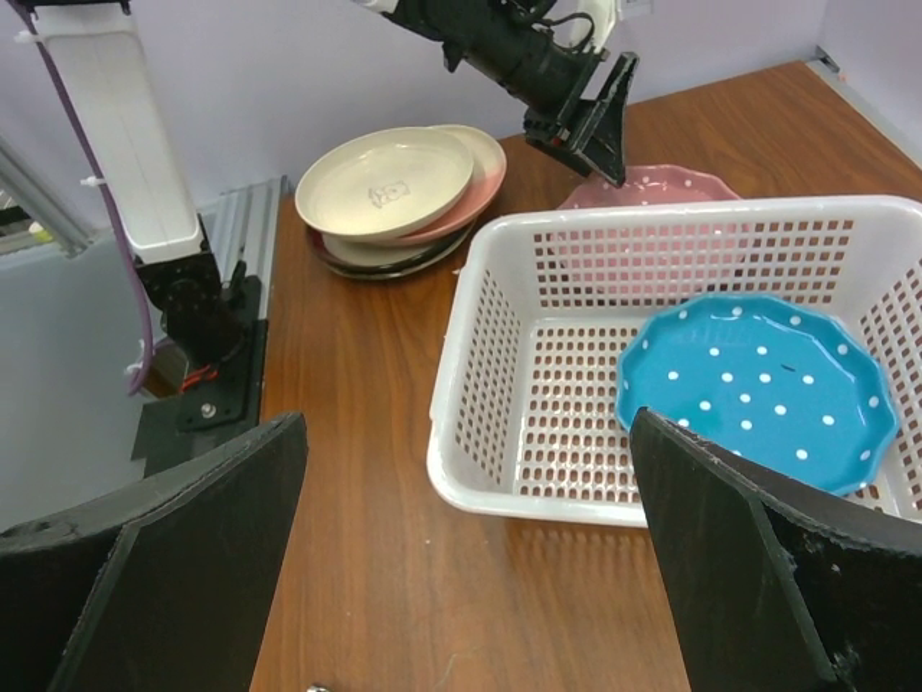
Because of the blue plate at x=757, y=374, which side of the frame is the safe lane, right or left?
Left.
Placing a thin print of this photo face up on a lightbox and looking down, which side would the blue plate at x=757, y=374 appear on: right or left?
Right.
